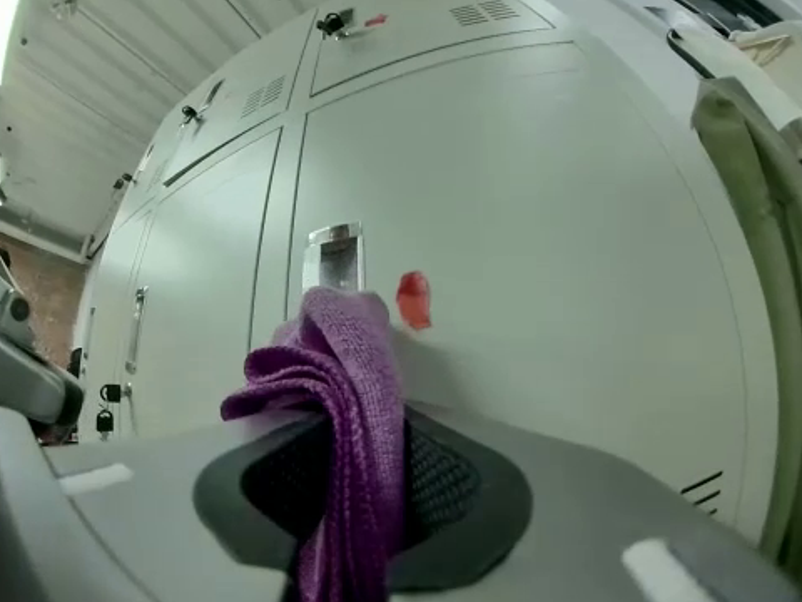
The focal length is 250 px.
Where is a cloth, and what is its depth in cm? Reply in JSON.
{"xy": [338, 357], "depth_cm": 9.2}
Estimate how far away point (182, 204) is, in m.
0.28
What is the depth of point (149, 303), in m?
0.25
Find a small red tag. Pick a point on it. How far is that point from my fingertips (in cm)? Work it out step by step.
Where the fingertips would meet: pixel (356, 392), depth ≈ 10.7 cm
Small red tag: pixel (413, 298), depth ≈ 13.2 cm
Ahead = object depth − fingertip depth = 13.2 − 10.7 = 2.5 cm
Right of the fingertips ≈ 2.9 cm
Down from the fingertips ≈ -4.0 cm
Straight-line distance = √(ahead² + right² + down²) = √(2.5² + 2.9² + (-4.0)²) = 5.5 cm
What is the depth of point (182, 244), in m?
0.25
